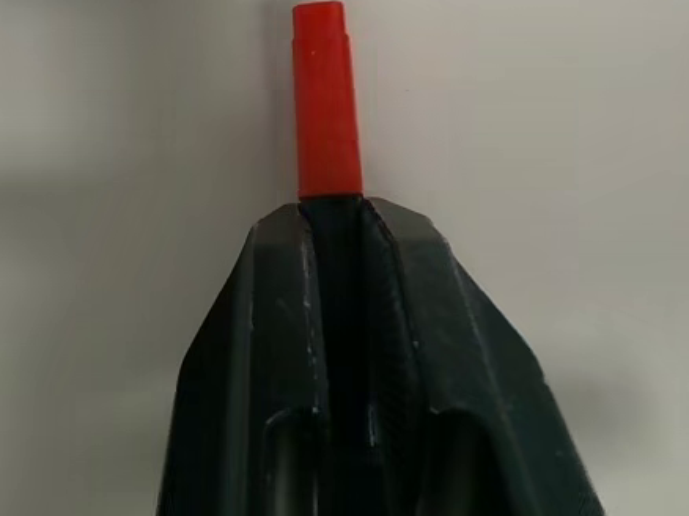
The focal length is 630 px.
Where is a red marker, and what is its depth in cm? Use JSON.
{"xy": [324, 103], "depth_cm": 10.3}
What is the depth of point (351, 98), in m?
0.105
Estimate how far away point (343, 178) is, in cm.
9.9
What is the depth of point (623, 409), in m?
0.098
